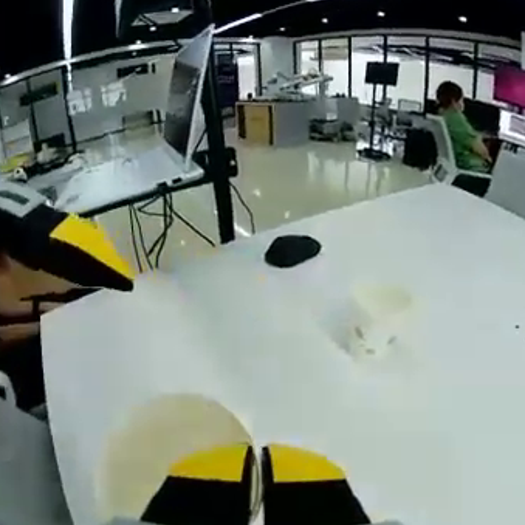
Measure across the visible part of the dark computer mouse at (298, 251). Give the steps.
True size ≈ 9.4 cm
Edge pixels: (267, 251), (319, 251)
Apparent size = 319 - 267 = 52 px
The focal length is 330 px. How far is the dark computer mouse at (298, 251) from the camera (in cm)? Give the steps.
Depth = focal length · true size / apparent size = 330 · 9.4 / 52 = 59.7 cm
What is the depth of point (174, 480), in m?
0.076
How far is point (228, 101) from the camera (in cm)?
507.1
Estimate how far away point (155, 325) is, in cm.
43.8
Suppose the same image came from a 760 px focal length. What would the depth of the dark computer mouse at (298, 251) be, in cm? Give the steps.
Depth = focal length · true size / apparent size = 760 · 9.4 / 52 = 137.4 cm
